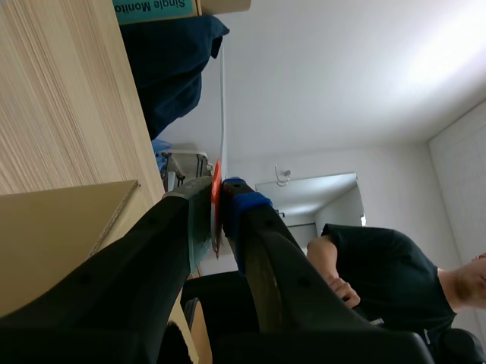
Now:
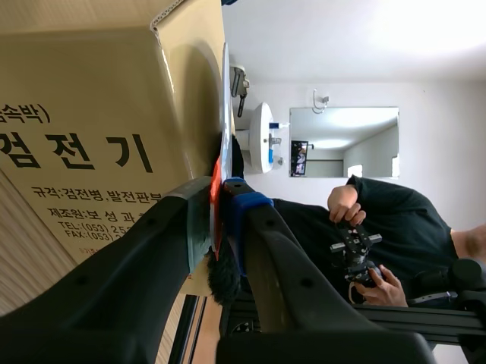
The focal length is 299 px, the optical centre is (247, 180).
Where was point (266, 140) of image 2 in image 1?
hidden
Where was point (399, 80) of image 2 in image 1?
[350, 147]
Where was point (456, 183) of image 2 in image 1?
[424, 235]
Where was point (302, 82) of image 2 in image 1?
[263, 158]
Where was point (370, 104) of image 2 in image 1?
[329, 171]
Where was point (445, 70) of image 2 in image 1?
[388, 134]
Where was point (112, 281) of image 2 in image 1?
on the gripper
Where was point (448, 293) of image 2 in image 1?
out of view
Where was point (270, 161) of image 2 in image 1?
hidden
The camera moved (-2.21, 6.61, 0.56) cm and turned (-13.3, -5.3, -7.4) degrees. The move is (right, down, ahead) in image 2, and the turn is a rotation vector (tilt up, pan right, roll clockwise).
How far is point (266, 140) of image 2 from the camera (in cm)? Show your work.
In image 1: hidden, so can't triangulate
Estimated depth ≈ 225.2 cm
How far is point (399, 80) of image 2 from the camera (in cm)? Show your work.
In image 1: (350, 147)
Lens distortion: small
Corrected for the turn = (350, 147) rotated by (13.3, 5.3, 7.4) degrees = (397, 88)
Disparity in y = 88 - 80 = 8 px, too small to triangulate
Estimated depth ≈ 212.3 cm
